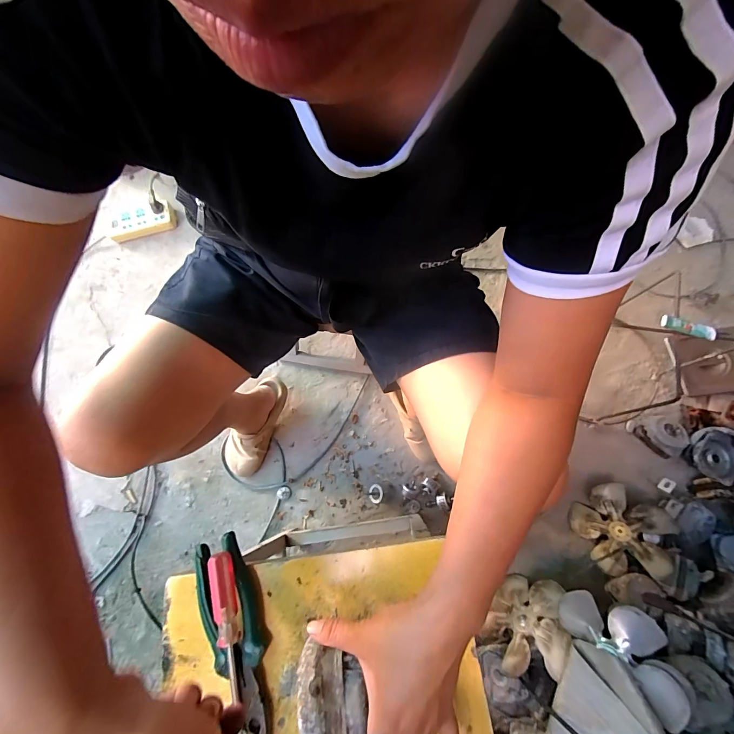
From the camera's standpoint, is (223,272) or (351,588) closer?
(351,588)

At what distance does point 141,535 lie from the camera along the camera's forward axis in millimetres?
794

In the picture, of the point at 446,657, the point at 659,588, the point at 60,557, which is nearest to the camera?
the point at 60,557

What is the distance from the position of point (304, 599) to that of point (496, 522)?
24.0 cm

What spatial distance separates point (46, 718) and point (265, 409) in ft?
2.034

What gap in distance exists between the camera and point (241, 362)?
0.447m

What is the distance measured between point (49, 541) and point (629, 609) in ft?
2.528

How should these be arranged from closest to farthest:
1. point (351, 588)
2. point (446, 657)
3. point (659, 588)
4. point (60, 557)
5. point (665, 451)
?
point (60, 557)
point (446, 657)
point (351, 588)
point (659, 588)
point (665, 451)

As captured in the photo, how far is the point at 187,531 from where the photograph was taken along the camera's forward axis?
0.811 metres

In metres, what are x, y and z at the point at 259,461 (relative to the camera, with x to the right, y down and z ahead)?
(-0.258, 0.228, 0.824)

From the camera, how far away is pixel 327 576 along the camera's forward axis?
383mm

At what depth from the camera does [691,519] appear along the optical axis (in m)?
0.688

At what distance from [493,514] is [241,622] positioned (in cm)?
28.7

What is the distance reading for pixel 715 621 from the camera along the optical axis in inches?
24.77

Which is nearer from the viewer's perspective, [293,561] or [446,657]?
[446,657]

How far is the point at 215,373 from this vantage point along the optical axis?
423 mm

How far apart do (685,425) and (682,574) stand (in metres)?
0.317

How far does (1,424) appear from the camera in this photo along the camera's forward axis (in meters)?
0.207

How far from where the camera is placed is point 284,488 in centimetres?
82.6

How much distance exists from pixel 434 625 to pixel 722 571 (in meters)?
0.788

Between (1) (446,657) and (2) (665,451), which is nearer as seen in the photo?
(1) (446,657)

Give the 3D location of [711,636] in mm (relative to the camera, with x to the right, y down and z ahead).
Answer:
(581, 454, 577)

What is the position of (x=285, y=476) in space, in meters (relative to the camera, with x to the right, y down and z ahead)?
(-0.200, 0.268, 0.834)
